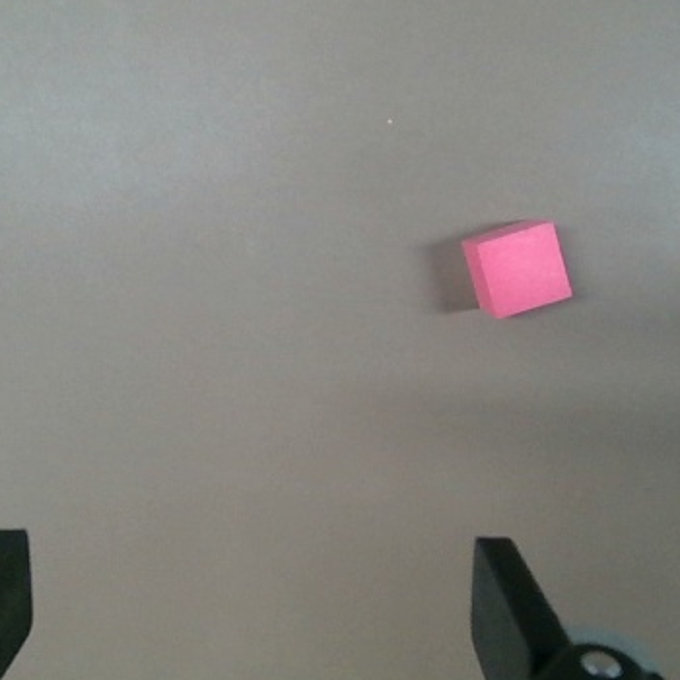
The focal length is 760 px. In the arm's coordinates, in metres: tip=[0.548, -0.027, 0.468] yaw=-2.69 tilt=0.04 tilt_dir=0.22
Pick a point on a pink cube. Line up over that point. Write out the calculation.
Pink cube: at (515, 259)
Spot straight below the gripper: (311, 325)
Offset right in the picture ≈ 0.156 m
Offset up in the picture ≈ 0.053 m
Picture right, in the arm's axes = (cos(yaw), sin(yaw)) = (cos(-2.69), sin(-2.69)) = (-0.900, -0.436)
Picture up, in the arm's axes = (-sin(yaw), cos(yaw)) = (0.436, -0.900)
Move = offset right · picture right + offset up · picture up = 0.156 · (-0.900, -0.436) + 0.053 · (0.436, -0.900) = (-0.117, -0.116) m
New position = tip + move = (0.548, -0.027) + (-0.117, -0.116) = (0.431, -0.143) m
Length of the move = √((-0.117)² + (-0.116)²) = 0.165 m
Lined up before the move (within 0.02 m)? 0.165 ≥ 0.02, so no
